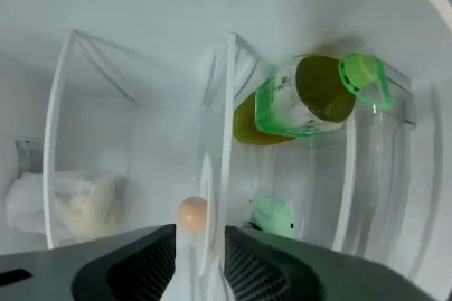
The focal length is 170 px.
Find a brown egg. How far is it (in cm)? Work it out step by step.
Position in the image: (192, 214)
Opposite edges: (191, 197), (191, 231)
Apparent size = 231 − 197 = 34 px
Actual size ≈ 4.0 cm
Depth = focal length × actual size ÷ apparent size = 170 × 4.0 ÷ 34 = 20.0 cm
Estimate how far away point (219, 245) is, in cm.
15.1
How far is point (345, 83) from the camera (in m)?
0.131
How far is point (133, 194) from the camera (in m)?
0.427
